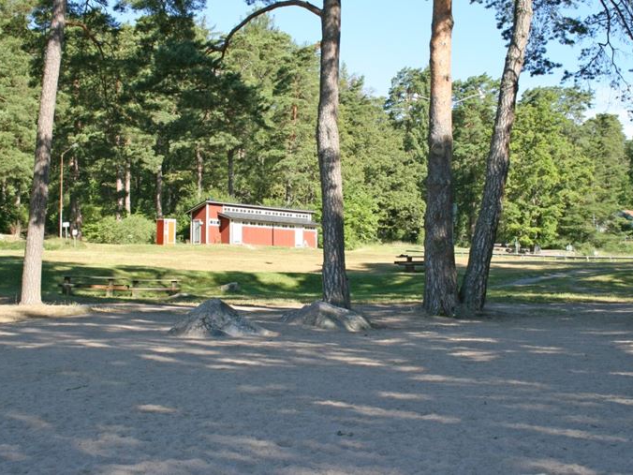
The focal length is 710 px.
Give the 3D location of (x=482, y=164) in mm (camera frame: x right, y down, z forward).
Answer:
(16715, -7345, 71118)

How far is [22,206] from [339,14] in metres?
60.9

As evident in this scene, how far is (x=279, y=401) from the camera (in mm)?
6239

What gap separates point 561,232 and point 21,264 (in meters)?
50.3

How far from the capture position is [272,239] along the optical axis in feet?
199

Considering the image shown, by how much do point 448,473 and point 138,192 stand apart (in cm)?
7216

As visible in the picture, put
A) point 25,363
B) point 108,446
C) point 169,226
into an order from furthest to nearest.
point 169,226 → point 25,363 → point 108,446

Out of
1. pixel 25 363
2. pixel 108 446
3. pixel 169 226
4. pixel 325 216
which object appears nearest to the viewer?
pixel 108 446

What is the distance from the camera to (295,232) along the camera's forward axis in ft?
205

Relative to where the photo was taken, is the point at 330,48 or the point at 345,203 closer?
the point at 330,48

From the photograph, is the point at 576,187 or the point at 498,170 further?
the point at 576,187

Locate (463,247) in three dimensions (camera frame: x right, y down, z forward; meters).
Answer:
(15.26, 1.06, 73.24)

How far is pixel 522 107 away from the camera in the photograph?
205 feet

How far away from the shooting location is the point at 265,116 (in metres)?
20.5

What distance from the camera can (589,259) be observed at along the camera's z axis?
48.7 meters

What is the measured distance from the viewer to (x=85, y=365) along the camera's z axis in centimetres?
815

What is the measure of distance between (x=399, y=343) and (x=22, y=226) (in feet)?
217

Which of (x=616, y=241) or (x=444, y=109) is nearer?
(x=444, y=109)

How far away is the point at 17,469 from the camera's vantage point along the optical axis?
172 inches

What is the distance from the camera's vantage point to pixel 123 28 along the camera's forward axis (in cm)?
1974

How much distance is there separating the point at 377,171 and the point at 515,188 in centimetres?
2030

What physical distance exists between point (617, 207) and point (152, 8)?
59953mm
